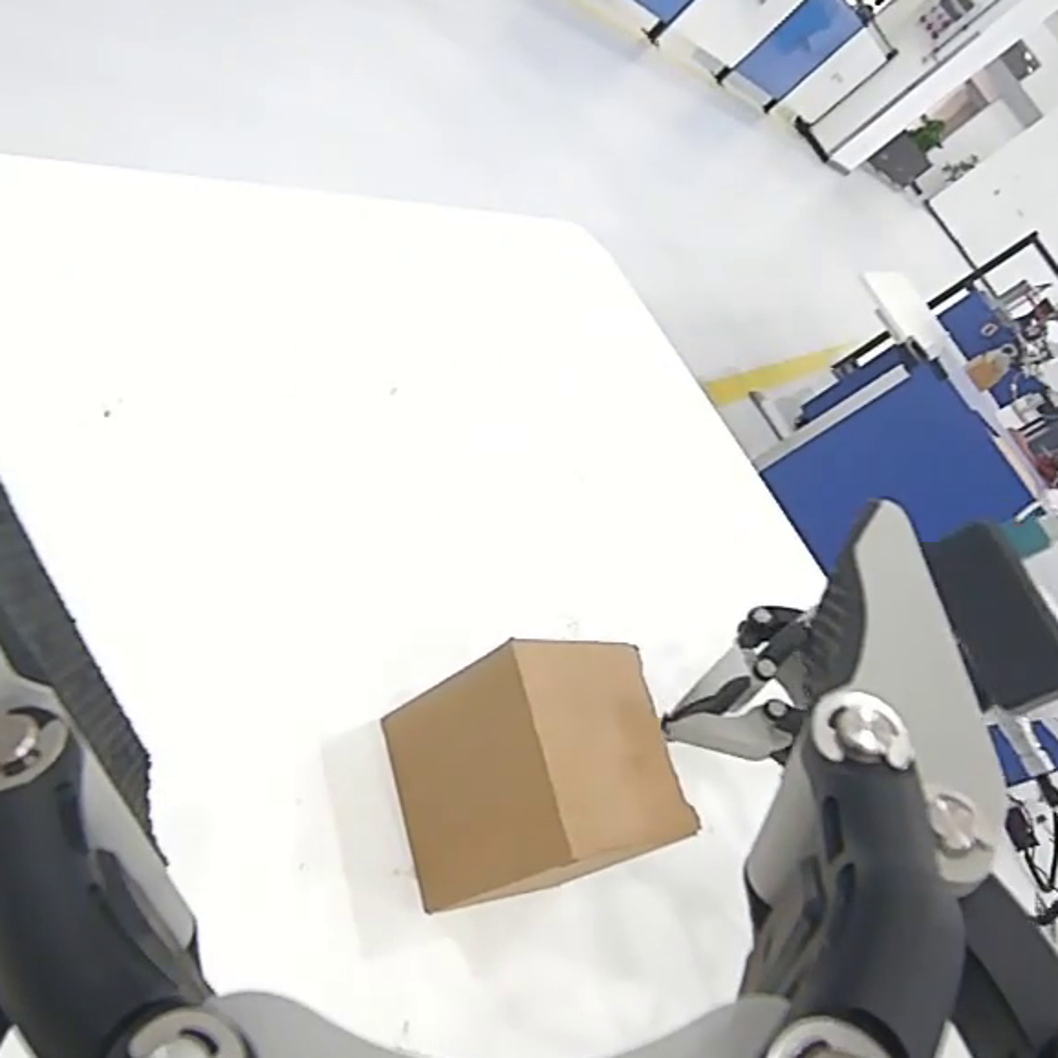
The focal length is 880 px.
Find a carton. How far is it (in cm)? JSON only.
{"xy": [533, 767], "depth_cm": 31.4}
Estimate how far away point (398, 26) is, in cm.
266.2
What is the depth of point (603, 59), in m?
4.171
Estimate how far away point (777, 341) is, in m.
3.784
